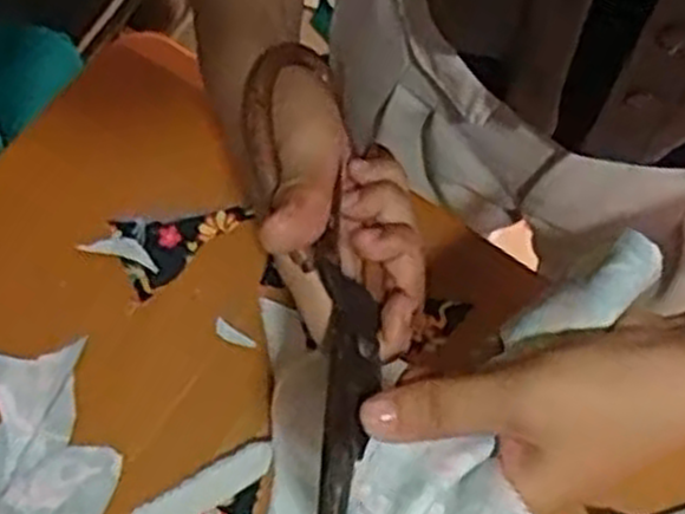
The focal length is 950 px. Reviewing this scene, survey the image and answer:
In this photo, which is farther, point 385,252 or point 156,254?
point 156,254

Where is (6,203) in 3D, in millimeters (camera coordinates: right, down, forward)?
(-195, -31, 563)

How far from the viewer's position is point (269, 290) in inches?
21.26

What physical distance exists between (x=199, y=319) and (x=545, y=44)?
0.268 meters

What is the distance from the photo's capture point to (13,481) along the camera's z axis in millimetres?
519

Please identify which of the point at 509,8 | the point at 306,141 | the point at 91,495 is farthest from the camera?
the point at 91,495

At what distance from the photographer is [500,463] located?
0.295 meters

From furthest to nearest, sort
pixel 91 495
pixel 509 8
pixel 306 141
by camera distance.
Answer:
pixel 91 495, pixel 509 8, pixel 306 141

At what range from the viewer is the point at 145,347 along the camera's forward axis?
1.758ft

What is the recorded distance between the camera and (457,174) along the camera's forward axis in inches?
22.85

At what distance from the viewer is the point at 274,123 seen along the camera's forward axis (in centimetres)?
31.2

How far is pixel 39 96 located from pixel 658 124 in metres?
0.469

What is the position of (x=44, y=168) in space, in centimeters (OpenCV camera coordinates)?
(-17.4, -5.2, 56.3)

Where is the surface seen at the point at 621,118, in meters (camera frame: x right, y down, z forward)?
(0.105, -0.052, 0.353)

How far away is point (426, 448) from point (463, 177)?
0.302 meters

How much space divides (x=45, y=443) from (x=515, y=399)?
0.329 metres

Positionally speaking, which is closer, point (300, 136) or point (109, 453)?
point (300, 136)

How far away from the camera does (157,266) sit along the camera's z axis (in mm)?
542

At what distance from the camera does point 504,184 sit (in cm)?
54.7

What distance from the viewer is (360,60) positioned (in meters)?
0.543

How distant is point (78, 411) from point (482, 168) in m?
0.266

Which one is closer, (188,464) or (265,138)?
(265,138)

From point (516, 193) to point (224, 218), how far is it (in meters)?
0.169
